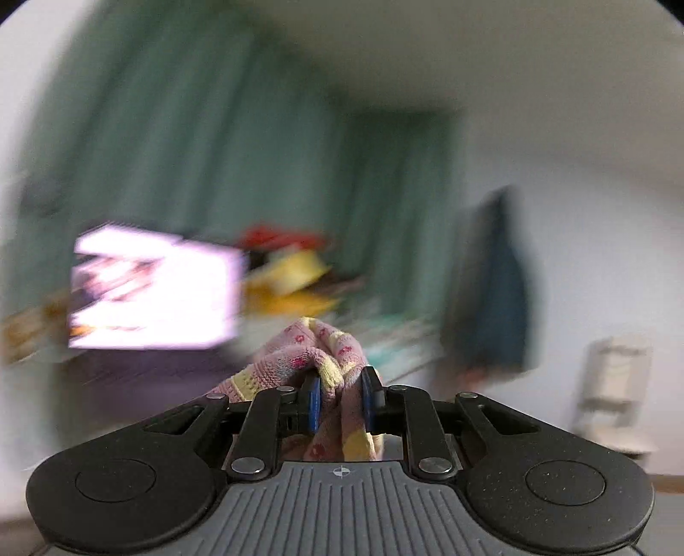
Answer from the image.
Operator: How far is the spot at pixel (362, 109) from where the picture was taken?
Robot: The estimated depth of the spot at pixel (362, 109) from the camera is 166 cm.
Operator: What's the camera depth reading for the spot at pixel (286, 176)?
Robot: Relative to the camera, the spot at pixel (286, 176) sits at a depth of 131 cm.
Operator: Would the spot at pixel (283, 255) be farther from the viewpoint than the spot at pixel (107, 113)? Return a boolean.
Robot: true
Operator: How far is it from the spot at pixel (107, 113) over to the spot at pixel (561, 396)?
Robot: The vector from the spot at pixel (107, 113) to the spot at pixel (561, 396) has a length of 250 cm.
